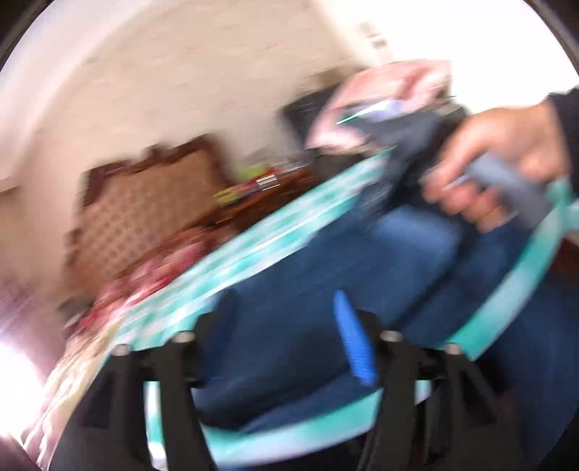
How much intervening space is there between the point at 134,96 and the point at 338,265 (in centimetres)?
194.0

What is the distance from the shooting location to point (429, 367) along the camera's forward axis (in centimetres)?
6.2

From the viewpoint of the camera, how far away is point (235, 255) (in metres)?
0.560

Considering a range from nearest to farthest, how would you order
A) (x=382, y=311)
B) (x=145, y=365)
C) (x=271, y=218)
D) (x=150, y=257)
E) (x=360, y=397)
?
(x=145, y=365) → (x=360, y=397) → (x=382, y=311) → (x=271, y=218) → (x=150, y=257)

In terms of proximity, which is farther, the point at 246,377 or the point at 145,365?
the point at 246,377

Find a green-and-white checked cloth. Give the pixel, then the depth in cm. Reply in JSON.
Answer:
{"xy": [282, 232], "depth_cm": 50.8}

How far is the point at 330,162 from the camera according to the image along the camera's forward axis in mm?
967

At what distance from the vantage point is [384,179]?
174 millimetres

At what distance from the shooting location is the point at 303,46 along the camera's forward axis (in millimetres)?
1250

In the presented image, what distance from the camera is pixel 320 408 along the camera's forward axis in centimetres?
15.1

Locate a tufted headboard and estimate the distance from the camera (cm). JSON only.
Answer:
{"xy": [144, 195], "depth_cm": 140.2}

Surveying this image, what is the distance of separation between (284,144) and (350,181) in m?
1.118

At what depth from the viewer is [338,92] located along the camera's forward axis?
3.100 feet

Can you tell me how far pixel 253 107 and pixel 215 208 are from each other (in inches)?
30.56

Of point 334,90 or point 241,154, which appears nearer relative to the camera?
point 334,90

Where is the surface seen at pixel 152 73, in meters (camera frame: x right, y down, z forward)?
(-1.060, -1.287, 1.131)

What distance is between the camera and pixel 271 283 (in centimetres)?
32.1

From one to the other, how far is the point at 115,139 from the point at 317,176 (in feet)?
5.297

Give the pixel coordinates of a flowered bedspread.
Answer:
[152, 268]

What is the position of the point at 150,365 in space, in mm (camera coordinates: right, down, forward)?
(-51, 46, 60)
